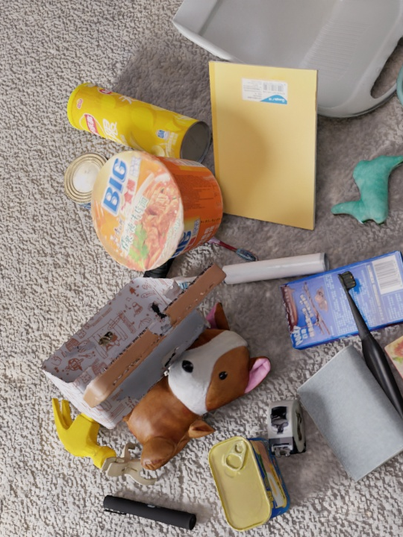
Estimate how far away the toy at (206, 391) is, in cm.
85.3
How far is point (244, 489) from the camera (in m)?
0.784
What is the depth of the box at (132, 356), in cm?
76.7
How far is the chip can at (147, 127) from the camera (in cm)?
99.0
